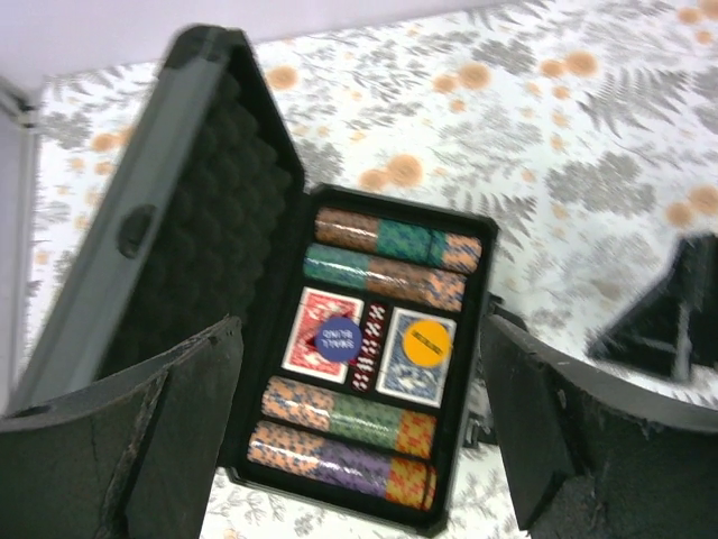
find the forward offset of the case at (x=200, y=236) from the fingertips along the gripper's pointing direction
Give it in inches. Number only.
Answer: 6.2
Exercise: find the lateral displacement from the fingertips to the case at (x=200, y=236). Give it in inches. Number only. Count right as positive.
Answer: -4.9
